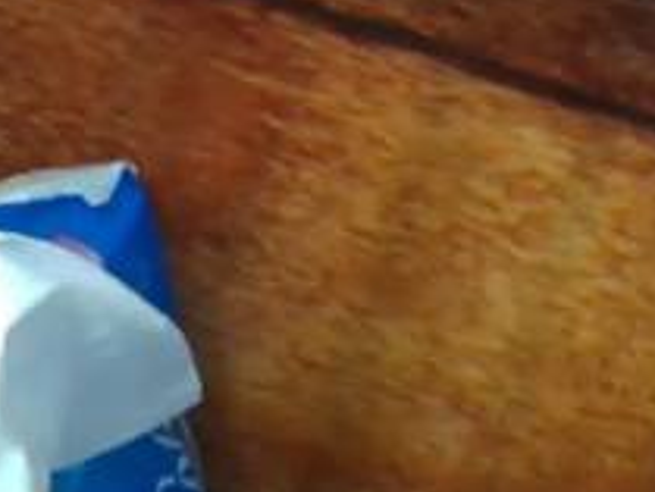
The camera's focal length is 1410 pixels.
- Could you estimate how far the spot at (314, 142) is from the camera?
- 36.5 cm
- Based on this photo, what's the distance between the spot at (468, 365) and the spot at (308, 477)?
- 4.9 cm
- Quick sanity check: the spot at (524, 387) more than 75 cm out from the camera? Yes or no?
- no
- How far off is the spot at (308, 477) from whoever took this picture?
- 36.3 cm
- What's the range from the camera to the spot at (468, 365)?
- 36.5 cm
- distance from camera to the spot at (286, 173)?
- 36.4 cm
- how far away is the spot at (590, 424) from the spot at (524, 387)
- 1.8 cm
